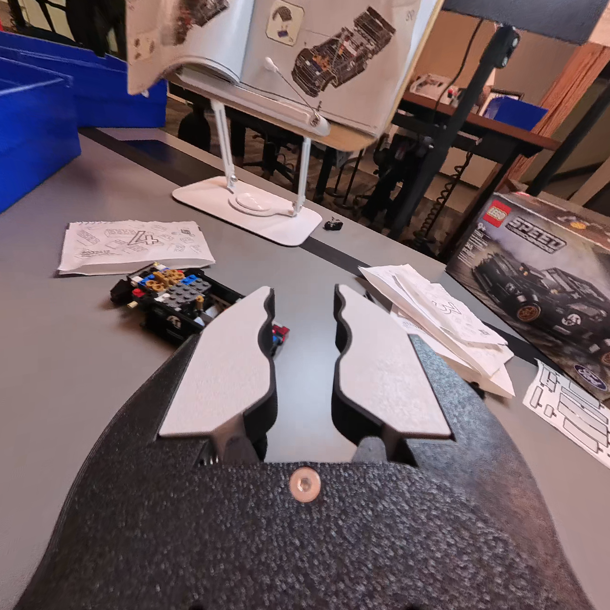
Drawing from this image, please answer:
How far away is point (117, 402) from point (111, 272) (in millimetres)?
145

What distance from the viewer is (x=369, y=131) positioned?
0.287 metres

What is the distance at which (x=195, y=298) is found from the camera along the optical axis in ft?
0.751

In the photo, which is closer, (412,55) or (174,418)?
(174,418)

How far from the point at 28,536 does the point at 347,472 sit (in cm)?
17.5

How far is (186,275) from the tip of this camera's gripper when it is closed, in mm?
158

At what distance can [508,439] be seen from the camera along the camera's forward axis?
0.200 ft

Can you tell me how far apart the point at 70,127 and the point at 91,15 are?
11.781 feet

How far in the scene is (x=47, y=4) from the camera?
2447 mm

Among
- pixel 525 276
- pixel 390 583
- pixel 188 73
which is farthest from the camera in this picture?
pixel 525 276

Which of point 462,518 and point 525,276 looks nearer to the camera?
point 462,518

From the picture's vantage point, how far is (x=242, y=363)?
0.082 meters

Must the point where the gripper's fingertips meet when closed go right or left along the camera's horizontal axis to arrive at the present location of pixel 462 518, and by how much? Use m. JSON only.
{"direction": "right", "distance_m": 0.028}

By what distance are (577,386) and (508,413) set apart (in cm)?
13.0

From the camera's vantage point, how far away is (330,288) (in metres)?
0.337

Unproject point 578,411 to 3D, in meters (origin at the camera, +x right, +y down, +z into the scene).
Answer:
(0.298, 0.116, 0.279)

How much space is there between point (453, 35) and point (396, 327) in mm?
5871

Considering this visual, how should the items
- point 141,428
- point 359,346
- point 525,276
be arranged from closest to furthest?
point 141,428
point 359,346
point 525,276

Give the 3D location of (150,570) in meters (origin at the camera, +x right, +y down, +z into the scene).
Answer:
(-0.024, 0.041, 0.040)

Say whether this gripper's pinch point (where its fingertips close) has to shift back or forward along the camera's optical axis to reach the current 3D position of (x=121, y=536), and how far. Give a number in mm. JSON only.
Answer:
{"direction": "back", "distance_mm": 101}

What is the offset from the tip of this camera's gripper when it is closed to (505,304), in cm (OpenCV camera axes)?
(30.1, 0.7, 24.0)

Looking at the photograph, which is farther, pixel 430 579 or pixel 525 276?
pixel 525 276

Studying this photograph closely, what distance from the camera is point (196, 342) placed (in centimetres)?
9.0

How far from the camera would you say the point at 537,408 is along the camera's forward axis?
270mm

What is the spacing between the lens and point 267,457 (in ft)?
0.569

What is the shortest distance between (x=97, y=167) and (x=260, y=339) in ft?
1.679

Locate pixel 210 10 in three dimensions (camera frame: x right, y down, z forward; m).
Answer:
(-0.097, -0.301, 0.262)
